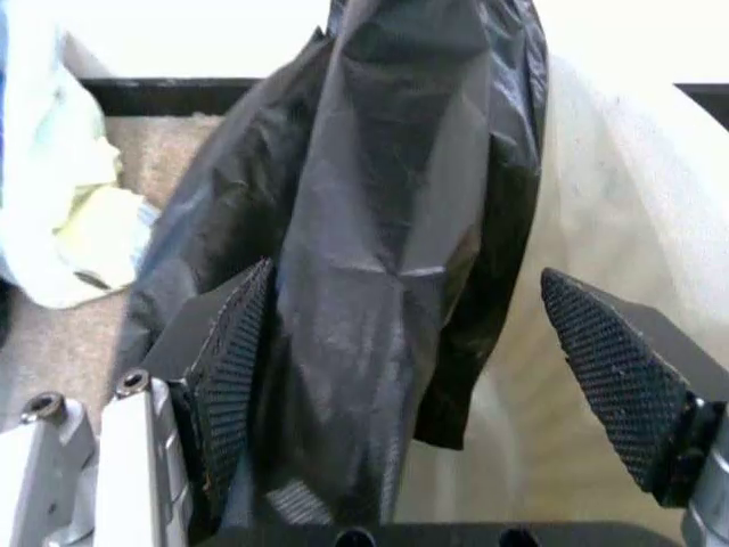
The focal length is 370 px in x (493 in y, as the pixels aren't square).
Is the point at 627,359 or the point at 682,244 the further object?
the point at 682,244

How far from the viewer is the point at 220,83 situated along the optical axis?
522mm

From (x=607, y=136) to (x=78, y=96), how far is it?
0.582 metres

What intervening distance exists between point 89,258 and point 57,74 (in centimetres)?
18.3

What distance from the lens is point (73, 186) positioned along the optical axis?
17.95 inches

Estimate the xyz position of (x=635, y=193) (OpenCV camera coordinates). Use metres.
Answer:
(0.135, -0.030, 0.179)

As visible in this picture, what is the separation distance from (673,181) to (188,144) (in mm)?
564

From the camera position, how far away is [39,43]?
1.501 ft

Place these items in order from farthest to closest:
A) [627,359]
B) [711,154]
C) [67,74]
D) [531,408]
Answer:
[67,74]
[531,408]
[711,154]
[627,359]

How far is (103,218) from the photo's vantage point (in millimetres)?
465

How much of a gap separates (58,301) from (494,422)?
0.520 meters

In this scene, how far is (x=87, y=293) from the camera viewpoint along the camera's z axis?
456 mm

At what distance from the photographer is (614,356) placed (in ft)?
0.316

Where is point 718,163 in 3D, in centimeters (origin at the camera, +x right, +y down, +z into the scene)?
(14.3, -3.4, 14.6)

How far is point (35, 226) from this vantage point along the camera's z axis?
41.9 centimetres

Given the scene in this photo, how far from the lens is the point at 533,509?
0.335 metres

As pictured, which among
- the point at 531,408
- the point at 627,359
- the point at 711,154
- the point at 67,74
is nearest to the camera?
the point at 627,359

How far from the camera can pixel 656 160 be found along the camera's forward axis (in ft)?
0.540

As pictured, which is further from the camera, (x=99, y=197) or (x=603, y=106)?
(x=99, y=197)

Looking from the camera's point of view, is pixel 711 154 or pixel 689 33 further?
pixel 689 33

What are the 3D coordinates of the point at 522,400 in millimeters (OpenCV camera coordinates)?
(158, 90, 358)

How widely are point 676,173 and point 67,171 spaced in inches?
22.88

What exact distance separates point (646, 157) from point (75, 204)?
1.843ft
